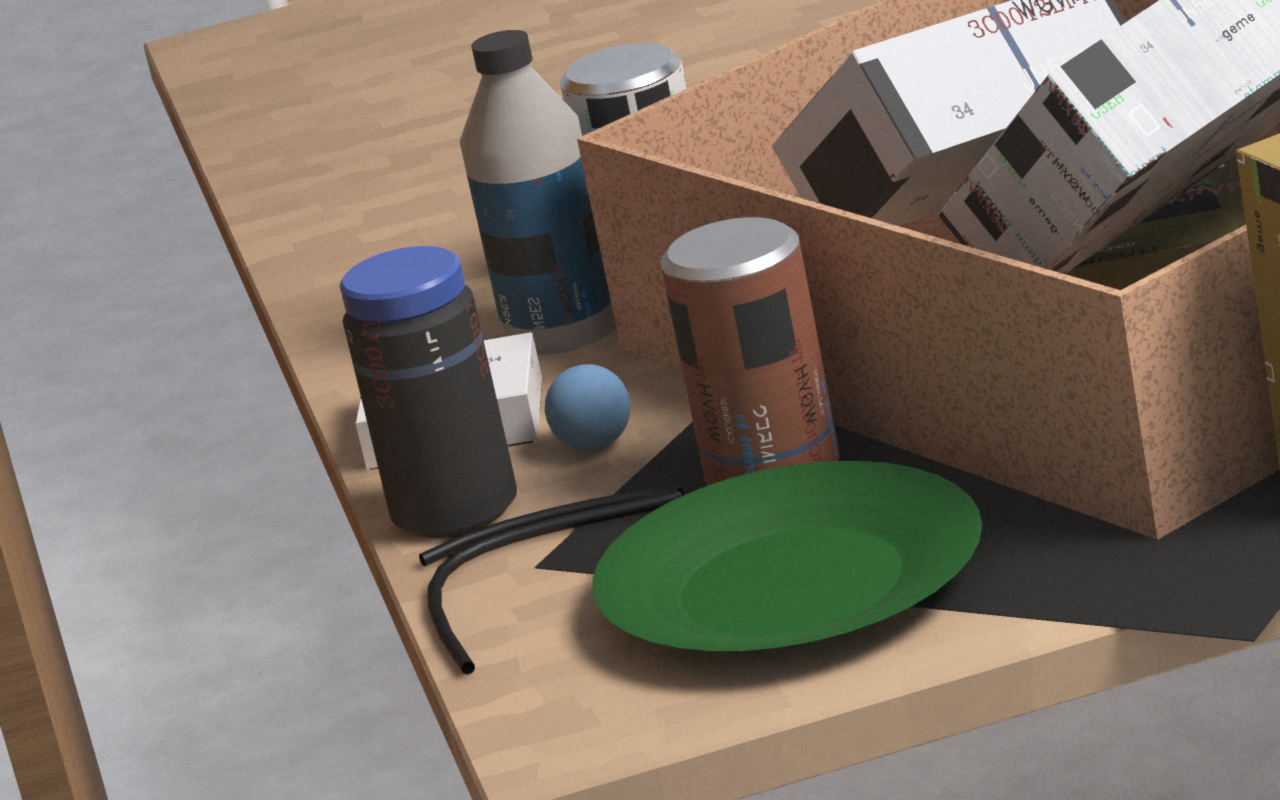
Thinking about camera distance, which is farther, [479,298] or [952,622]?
[479,298]

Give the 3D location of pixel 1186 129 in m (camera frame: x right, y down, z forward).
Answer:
(0.242, -0.120, 1.740)

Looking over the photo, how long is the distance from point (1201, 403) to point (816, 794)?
1.673 meters

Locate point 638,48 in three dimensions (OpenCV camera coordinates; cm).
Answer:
(-0.1, -18.9, 211.5)

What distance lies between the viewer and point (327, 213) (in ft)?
7.635

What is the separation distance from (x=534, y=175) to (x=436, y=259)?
17.5 cm

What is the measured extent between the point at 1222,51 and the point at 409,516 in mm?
448

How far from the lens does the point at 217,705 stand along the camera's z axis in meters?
3.749

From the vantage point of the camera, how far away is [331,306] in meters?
2.193

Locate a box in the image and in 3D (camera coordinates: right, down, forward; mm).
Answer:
[930,105], at (145, -147, 1953)

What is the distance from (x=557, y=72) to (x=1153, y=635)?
884mm

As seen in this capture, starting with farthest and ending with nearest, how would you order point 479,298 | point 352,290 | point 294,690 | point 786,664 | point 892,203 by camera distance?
point 294,690, point 479,298, point 892,203, point 352,290, point 786,664

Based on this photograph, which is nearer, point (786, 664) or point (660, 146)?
point (786, 664)

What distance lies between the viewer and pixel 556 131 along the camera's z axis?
6.668ft

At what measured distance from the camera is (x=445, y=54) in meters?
2.550

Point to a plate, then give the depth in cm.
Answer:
(786, 555), 180.0 cm

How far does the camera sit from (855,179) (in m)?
1.978

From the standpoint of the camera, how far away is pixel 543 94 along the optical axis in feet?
6.679

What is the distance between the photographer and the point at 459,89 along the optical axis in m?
2.482
